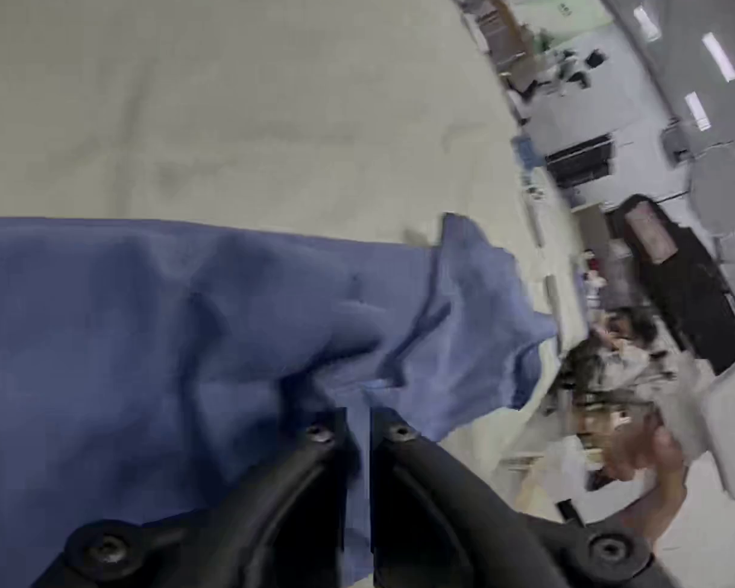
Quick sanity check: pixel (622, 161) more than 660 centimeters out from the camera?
no

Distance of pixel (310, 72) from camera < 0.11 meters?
no

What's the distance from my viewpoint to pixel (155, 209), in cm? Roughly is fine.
Roughly 11 centimeters.

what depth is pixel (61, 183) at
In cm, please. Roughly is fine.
About 8 centimeters.

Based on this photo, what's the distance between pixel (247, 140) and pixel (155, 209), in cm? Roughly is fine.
About 6 centimeters apart.

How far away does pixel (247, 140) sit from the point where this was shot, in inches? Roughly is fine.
It's about 6 inches away.

